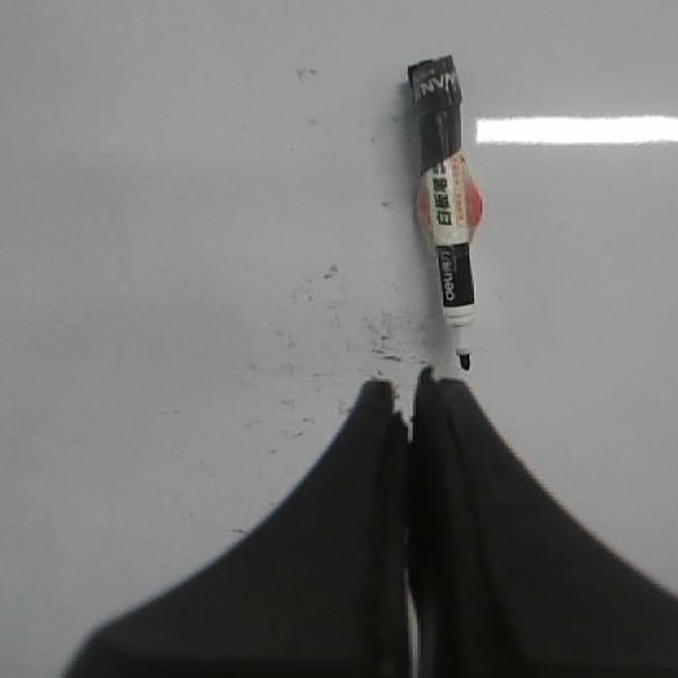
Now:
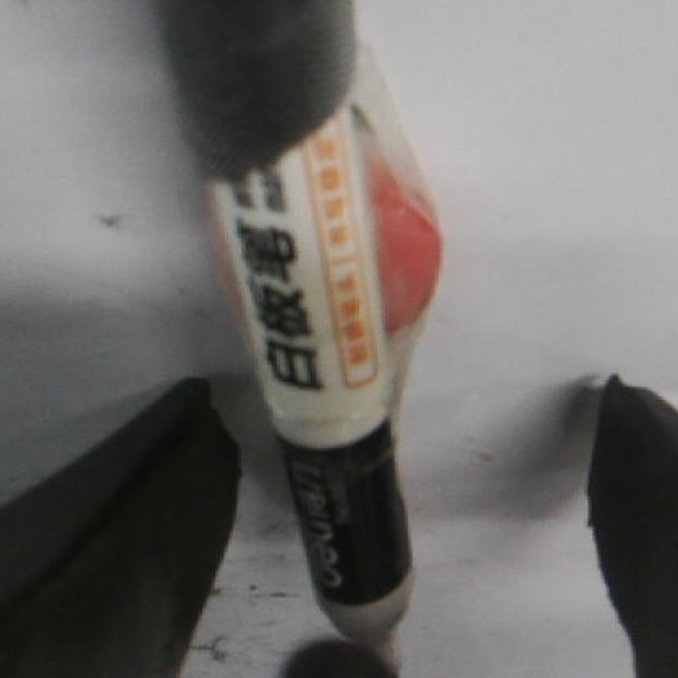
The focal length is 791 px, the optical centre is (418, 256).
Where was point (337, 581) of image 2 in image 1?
[452, 297]
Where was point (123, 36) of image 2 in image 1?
[397, 147]
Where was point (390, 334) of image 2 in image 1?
[468, 219]
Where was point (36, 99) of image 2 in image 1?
[371, 164]
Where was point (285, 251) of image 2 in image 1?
[443, 184]
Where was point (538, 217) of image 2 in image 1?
[511, 200]
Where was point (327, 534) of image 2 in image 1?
[450, 278]
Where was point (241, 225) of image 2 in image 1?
[433, 178]
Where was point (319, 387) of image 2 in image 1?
[451, 224]
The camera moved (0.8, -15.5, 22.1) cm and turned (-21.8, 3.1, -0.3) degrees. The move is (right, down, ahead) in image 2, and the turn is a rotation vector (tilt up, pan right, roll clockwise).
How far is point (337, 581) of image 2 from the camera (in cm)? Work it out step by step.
In image 1: (452, 297)
Lens distortion: small
Without the rotation = (452, 297) rotated by (21.8, -3.1, 0.3) degrees = (410, -14)
Disparity in y = -14 - 581 = -595 px
Pixels from centre = -14 - 256 = -270 px
Depth = (focal length × move down - pixels from centre × move ahead) / disparity = (791 × (-15.5) - (-270) × 22.1) / (-595) = (-12260.5 - (-5967)) / (-595) = -6293.5 / (-595) = 10.6 cm
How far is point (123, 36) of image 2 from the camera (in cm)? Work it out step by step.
In image 1: (397, 147)
Lens distortion: small
Without the rotation = (397, 147) rotated by (21.8, -3.1, 0.3) degrees = (349, -195)
Disparity in y = -195 - 36 = -231 px
Pixels from centre = -195 - 256 = -451 px
Depth = (focal length × move down - pixels from centre × move ahead) / disparity = (791 × (-15.5) - (-451) × 22.1) / (-231) = (-12260.5 - (-9967.1)) / (-231) = -2293.4 / (-231) = 9.9 cm
